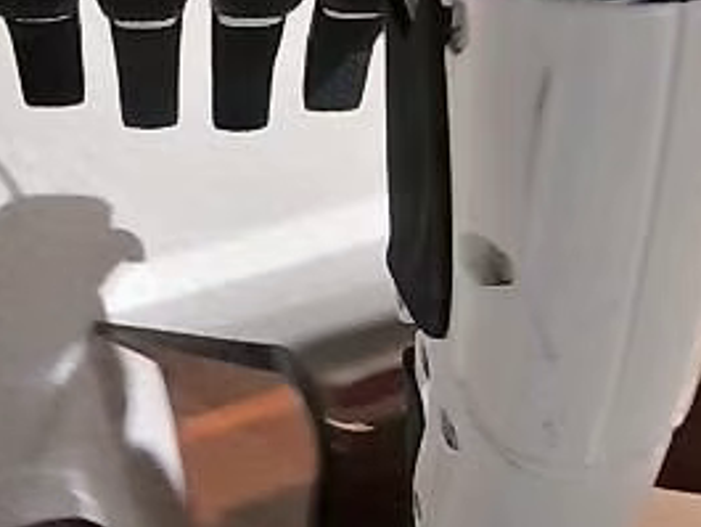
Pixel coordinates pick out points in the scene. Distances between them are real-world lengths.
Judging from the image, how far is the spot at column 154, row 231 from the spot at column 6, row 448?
The distance is about 18.3 centimetres.
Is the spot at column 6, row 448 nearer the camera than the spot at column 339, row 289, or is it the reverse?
The closer one is the spot at column 6, row 448.
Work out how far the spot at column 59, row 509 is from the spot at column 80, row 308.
Around 13.5 centimetres.
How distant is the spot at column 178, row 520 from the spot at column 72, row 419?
About 10.1 centimetres apart.
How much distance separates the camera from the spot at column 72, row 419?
About 58.4 centimetres.
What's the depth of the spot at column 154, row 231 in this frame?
Estimated at 62.8 centimetres.
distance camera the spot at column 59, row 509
Somewhere near 57.1 centimetres.
